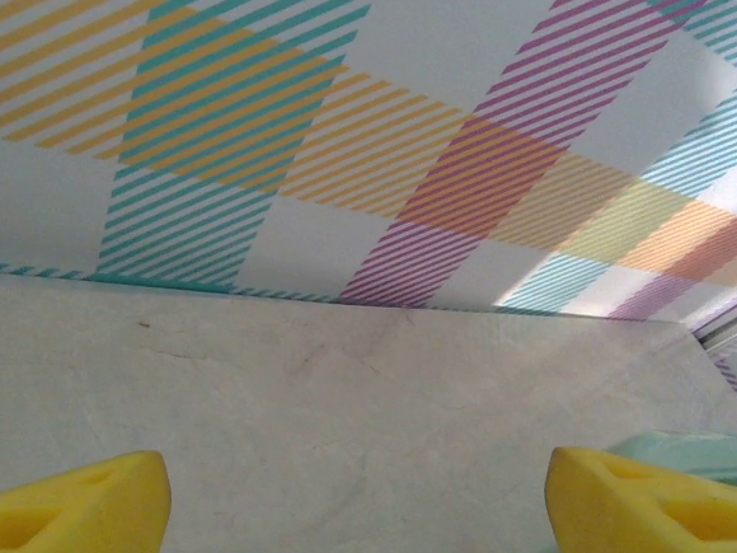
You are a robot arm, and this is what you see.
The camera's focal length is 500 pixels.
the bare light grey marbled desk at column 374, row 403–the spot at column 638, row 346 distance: 39.3 cm.
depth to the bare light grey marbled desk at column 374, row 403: 33.6 cm.
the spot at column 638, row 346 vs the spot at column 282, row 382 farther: The spot at column 638, row 346.
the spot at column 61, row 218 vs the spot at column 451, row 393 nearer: The spot at column 61, row 218.
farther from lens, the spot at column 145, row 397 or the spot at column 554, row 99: The spot at column 554, row 99.
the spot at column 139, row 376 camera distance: 26.6 cm.
